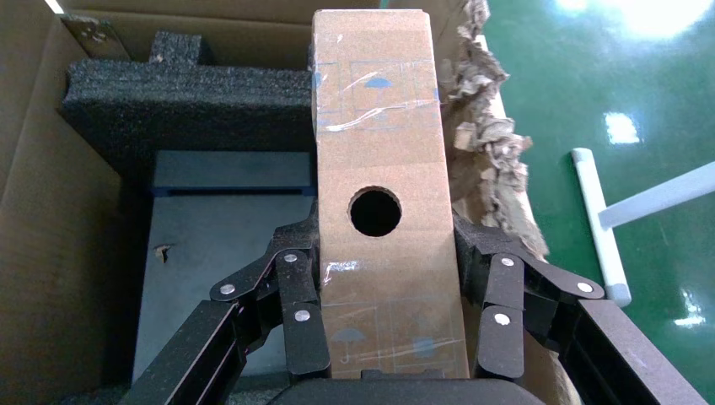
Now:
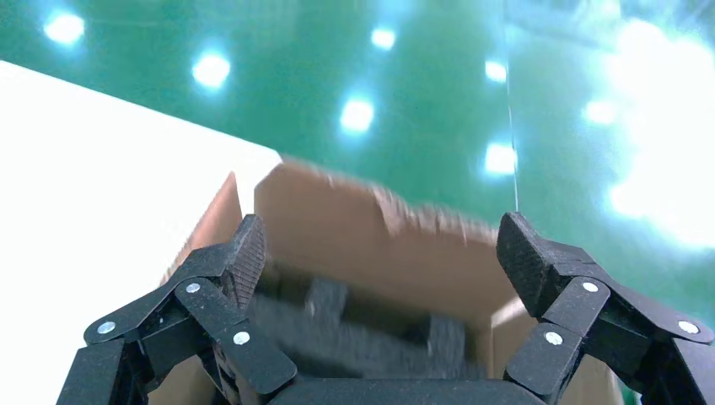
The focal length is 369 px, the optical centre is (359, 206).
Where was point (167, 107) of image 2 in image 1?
out of view
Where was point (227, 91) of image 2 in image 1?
out of view
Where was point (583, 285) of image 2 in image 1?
on the gripper
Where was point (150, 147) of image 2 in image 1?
out of view
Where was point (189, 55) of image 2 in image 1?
out of view
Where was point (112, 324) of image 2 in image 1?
on the gripper
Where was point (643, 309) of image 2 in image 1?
on the gripper
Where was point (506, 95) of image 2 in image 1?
out of view
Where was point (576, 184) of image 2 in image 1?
out of view
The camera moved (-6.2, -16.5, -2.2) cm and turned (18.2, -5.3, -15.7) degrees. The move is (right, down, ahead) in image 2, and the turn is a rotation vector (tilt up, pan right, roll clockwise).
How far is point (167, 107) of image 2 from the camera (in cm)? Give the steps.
In image 1: out of view, so can't triangulate
Estimated depth ≈ 51.4 cm
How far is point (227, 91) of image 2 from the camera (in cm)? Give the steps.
In image 1: out of view, so can't triangulate
Estimated depth ≈ 54.8 cm
